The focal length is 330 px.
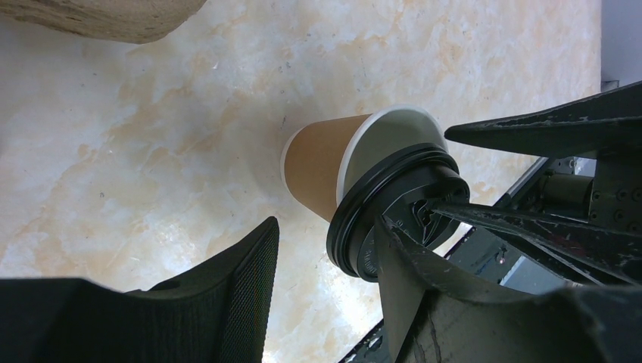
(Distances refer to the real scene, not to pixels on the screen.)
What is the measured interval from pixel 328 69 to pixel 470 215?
0.520 ft

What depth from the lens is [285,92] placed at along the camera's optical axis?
0.235 meters

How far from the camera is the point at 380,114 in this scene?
171mm

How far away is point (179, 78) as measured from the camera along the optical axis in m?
0.195

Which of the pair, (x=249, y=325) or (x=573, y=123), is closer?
(x=249, y=325)

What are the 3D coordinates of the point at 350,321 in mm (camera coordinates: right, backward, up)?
(23, -314, -135)

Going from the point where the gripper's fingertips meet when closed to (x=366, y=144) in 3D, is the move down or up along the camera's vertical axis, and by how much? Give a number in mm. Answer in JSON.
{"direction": "up", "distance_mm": 39}

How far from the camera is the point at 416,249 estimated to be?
4.04 inches

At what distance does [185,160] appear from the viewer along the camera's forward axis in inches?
8.05

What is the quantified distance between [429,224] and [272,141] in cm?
12.4

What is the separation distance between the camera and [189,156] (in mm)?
206

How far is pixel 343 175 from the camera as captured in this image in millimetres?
165

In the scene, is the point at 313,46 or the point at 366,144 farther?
the point at 313,46

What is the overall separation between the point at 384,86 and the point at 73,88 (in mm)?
221

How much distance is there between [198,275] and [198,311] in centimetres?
2.8

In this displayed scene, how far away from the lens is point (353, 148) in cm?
16.4

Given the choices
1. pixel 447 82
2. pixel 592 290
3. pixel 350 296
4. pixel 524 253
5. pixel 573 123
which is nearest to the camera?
pixel 592 290

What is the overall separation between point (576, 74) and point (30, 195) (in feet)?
2.186

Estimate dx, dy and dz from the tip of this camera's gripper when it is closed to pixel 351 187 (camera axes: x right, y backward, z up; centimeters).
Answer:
(1.2, -1.1, 1.6)

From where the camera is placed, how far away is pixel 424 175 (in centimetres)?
16.2

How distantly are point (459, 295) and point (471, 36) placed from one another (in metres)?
0.357

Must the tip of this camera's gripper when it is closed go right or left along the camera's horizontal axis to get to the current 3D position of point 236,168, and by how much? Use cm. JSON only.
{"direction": "left", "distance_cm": 6.2}

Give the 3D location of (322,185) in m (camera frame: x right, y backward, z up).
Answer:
(-0.002, -0.179, -0.002)

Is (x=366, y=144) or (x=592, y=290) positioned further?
(x=366, y=144)

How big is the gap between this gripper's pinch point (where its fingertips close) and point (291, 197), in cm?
10.8

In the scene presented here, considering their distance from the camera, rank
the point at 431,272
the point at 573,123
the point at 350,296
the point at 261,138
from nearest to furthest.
the point at 431,272
the point at 573,123
the point at 261,138
the point at 350,296

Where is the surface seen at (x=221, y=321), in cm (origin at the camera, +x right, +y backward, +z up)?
(-2.1, -6.7, -2.9)
